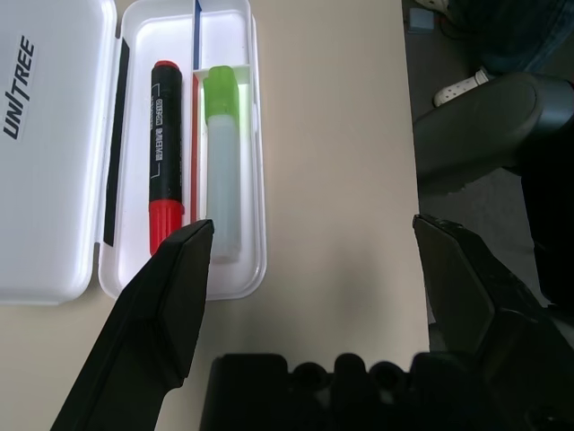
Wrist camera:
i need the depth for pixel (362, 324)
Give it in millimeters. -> It's 180 millimeters away.
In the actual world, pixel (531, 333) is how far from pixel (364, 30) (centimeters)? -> Roughly 22.3 centimeters in a straight line.
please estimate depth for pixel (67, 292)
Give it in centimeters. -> It's about 17.1 centimeters away.
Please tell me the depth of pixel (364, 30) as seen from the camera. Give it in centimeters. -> Pixel (364, 30) sits about 23.7 centimeters away.
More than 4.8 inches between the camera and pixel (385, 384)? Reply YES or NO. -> NO.
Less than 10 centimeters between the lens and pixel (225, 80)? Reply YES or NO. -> NO.
